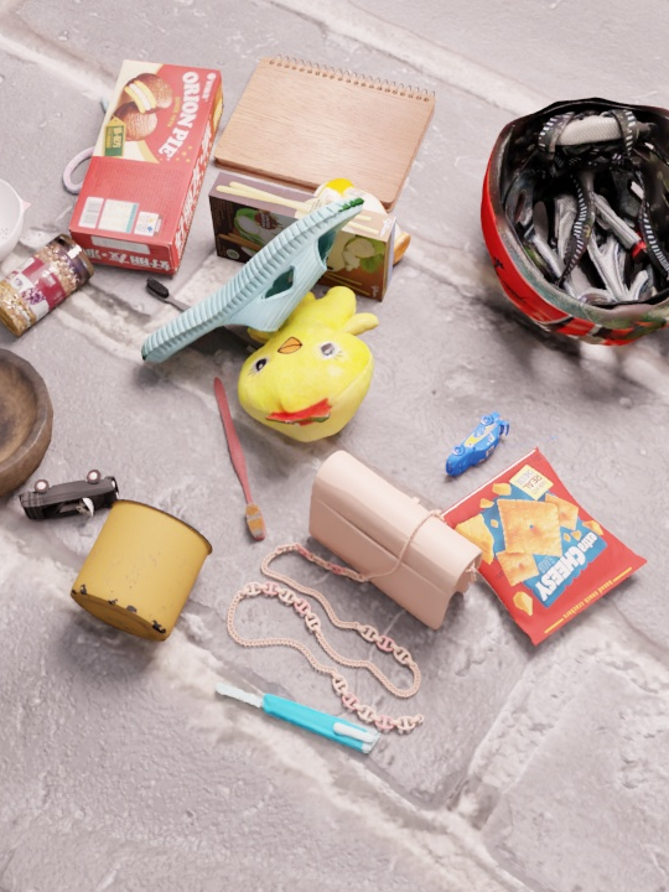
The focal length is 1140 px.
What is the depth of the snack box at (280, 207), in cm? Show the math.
Opposite edges: (210, 208), (393, 259)
Physical size parallel to the image plane ≈ 19.5 cm
Apparent size = √((393 - 210)² + (259 - 208)²) = 190 px
Depth = focal length × physical size / apparent size = 1140 × 19.5 / 190 = 117.0 cm
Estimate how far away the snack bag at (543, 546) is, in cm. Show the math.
Opposite edges: (496, 476), (590, 604)
Physical size parallel to the image plane ≈ 14.4 cm
Apparent size = √((590 - 496)² + (604 - 476)²) = 159 px
Depth = focal length × physical size / apparent size = 1140 × 14.4 / 159 = 103.2 cm
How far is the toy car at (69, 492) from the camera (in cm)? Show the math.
Opposite edges: (20, 504), (118, 486)
Physical size parallel to the image plane ≈ 9.4 cm
Apparent size = √((118 - 20)² + (504 - 486)²) = 100 px
Depth = focal length × physical size / apparent size = 1140 × 9.4 / 100 = 107.2 cm
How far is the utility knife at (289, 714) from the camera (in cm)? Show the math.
Opposite edges: (220, 683), (376, 744)
Physical size parallel to the image plane ≈ 14.5 cm
Apparent size = √((376 - 220)² + (744 - 683)²) = 168 px
Depth = focal length × physical size / apparent size = 1140 × 14.5 / 168 = 98.4 cm
